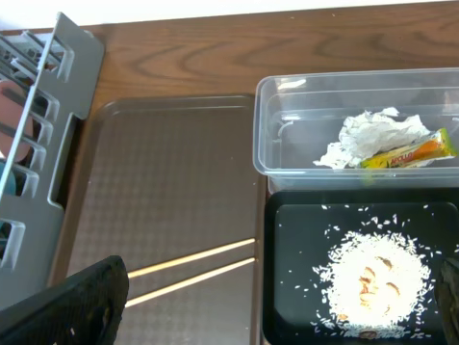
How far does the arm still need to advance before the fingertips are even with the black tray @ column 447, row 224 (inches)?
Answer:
10.7 inches
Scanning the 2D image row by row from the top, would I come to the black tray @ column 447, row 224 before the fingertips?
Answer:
yes
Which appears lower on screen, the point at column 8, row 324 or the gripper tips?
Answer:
the point at column 8, row 324
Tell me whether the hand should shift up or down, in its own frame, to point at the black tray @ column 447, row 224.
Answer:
down
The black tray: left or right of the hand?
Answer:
right
